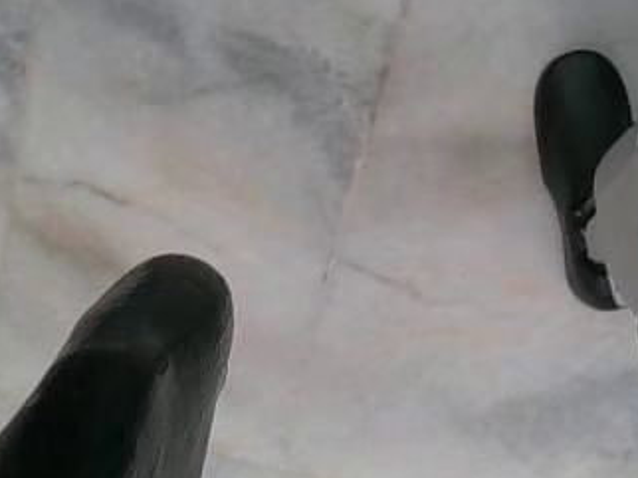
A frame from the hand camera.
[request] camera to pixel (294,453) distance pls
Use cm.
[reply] Roughly 65.4 cm from the viewpoint.
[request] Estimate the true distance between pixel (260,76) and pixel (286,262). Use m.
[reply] Close to 0.142 m.
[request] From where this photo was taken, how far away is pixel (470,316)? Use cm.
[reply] 60.9 cm from the camera.
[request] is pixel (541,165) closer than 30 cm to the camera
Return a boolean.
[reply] False
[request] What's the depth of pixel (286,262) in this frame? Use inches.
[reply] Maybe 24.6 in.
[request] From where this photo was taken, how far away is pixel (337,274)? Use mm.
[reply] I'd estimate 620 mm.
